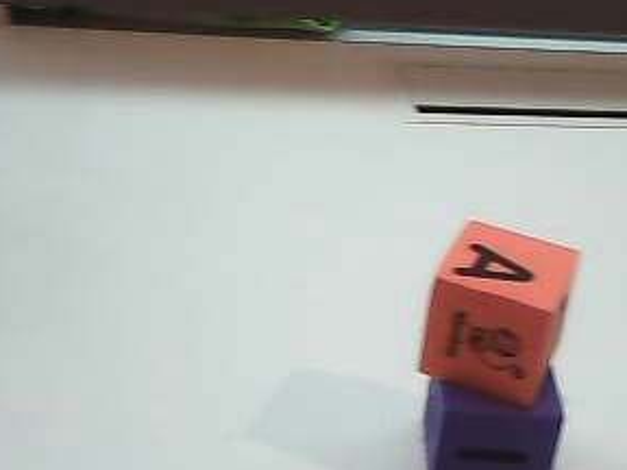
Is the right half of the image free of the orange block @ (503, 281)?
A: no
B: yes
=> A: no
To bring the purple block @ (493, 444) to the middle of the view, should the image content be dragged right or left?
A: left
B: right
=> A: left
